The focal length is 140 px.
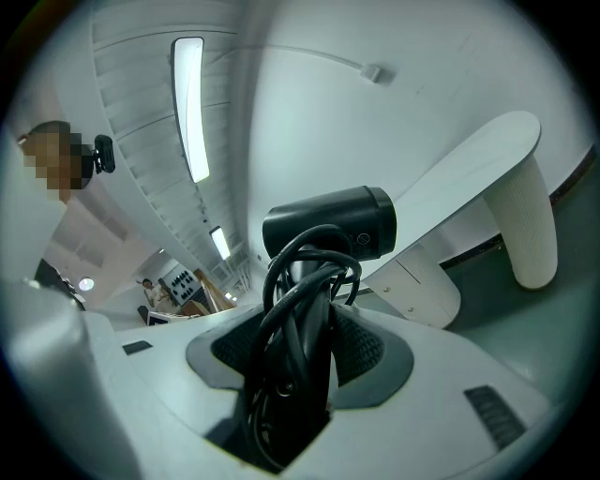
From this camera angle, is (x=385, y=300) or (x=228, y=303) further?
(x=228, y=303)

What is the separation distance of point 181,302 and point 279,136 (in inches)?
294.22

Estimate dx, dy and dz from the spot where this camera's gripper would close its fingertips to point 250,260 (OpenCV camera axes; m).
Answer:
(-1.579, 0.670, 4.204)

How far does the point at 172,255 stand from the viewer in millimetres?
1681

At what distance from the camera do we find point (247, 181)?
1802 millimetres

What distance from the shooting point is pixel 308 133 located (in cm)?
93.0

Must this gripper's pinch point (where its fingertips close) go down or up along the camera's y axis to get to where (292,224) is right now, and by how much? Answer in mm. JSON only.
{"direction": "up", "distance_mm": 65}

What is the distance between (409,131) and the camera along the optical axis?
1.849 feet

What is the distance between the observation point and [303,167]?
116.3cm

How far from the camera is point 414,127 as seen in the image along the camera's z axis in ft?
1.73

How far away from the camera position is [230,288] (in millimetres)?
4832

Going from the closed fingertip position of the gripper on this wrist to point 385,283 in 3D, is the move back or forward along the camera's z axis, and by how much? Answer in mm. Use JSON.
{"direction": "forward", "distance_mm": 521}

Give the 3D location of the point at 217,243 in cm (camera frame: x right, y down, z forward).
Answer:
(-147.1, 10.5, 227.4)

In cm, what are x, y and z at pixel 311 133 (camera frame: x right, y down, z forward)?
(8.0, -77.4, 91.8)

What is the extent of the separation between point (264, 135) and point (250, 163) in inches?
17.93

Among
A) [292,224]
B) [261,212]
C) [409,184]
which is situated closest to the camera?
[292,224]

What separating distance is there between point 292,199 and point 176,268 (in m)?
6.84

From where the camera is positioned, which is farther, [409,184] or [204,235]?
[204,235]

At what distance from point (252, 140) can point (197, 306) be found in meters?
1.55

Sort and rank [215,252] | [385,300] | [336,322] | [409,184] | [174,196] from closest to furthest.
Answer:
1. [336,322]
2. [385,300]
3. [409,184]
4. [174,196]
5. [215,252]

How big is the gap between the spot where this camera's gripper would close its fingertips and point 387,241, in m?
0.10

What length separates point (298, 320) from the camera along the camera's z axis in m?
0.09

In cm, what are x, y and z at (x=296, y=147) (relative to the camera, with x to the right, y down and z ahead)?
(-3.5, -75.0, 107.0)

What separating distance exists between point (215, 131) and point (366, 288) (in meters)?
2.66

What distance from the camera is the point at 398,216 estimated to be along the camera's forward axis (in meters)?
0.68

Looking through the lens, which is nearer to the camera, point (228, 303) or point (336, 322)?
point (336, 322)

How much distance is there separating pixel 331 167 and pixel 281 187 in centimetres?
65.6
